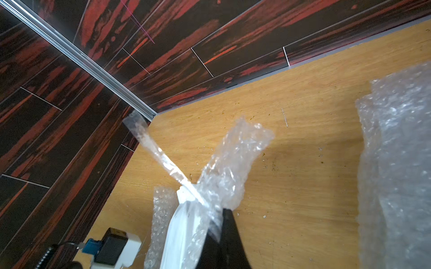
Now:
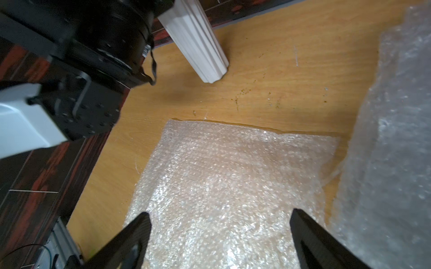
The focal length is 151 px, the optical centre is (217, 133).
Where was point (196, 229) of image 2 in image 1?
out of view
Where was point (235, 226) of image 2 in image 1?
out of view
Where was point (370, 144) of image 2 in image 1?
[381, 230]
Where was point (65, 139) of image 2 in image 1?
moved
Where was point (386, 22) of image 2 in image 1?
[362, 84]
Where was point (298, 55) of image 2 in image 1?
[286, 116]
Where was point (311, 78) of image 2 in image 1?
[303, 138]
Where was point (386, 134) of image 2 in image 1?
[395, 220]
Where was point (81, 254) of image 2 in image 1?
out of view
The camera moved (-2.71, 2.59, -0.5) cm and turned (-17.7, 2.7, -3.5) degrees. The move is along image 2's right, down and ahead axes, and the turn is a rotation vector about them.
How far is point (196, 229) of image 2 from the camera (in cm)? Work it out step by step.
In image 1: out of view, so can't triangulate
Estimated depth ≈ 27.4 cm
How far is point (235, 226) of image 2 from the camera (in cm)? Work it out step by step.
In image 1: out of view, so can't triangulate
Estimated depth ≈ 24.5 cm
